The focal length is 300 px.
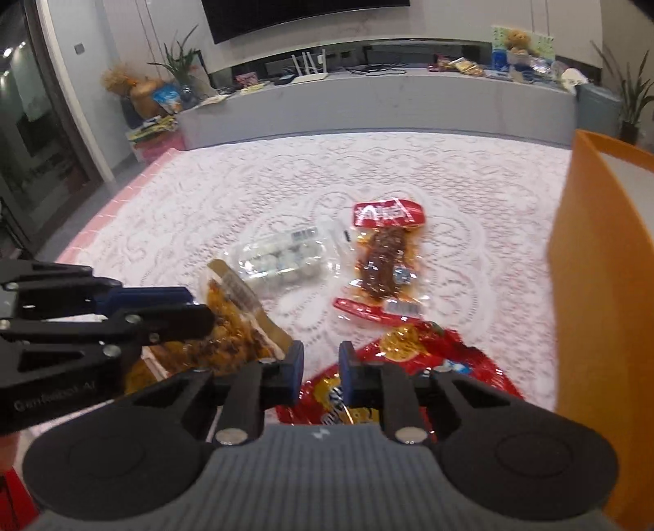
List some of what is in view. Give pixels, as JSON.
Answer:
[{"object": "open orange box", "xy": [592, 286]}, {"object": "red foil packet", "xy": [449, 367]}]

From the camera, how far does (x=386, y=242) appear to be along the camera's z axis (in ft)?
0.795

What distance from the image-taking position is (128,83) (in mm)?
1678

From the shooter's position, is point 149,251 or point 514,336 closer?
point 514,336

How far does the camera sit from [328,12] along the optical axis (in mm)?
1183

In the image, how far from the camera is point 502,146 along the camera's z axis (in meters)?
0.362

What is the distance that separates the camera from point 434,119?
4.436 ft

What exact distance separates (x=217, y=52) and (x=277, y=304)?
83.19 inches

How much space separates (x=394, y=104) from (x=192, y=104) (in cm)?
133.4

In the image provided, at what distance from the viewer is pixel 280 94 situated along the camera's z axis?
4.871 ft

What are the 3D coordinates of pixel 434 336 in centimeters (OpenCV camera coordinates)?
(6.3, 3.4, 16.1)

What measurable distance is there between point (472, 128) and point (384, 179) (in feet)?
4.470

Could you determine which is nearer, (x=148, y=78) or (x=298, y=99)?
(x=298, y=99)

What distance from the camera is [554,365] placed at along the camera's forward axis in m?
0.152

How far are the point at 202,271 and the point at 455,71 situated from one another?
1624mm

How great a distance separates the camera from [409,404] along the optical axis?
72mm

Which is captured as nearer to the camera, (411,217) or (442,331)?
(442,331)

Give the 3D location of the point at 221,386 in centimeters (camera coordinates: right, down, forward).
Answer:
(-3.2, 3.5, 8.9)
